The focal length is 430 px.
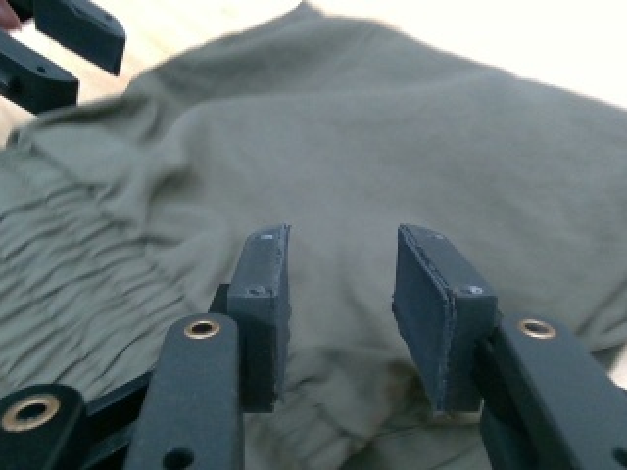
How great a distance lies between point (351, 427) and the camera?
11.1 centimetres

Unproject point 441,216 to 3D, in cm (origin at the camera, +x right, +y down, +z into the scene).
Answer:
(5.3, -0.8, 17.7)

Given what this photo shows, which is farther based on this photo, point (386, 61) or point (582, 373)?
point (386, 61)

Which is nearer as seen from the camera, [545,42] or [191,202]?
[191,202]

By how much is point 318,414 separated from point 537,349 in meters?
0.069

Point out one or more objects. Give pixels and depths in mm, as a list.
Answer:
- garment (441, 145): 192 mm

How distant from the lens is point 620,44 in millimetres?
240

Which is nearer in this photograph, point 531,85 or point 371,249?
point 371,249

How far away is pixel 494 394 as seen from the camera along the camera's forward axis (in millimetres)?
67

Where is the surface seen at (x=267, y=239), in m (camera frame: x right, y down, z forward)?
(-0.010, 0.001, 0.093)

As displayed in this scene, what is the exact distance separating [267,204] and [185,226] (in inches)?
1.47

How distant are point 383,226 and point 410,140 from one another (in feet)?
0.155

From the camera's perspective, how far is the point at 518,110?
19.4 cm

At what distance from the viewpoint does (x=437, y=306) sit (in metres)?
0.077

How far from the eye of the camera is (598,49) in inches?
9.49

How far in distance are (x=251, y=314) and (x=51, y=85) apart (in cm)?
13.7

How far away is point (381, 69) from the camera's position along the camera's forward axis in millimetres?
233

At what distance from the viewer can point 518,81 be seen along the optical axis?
0.671 feet
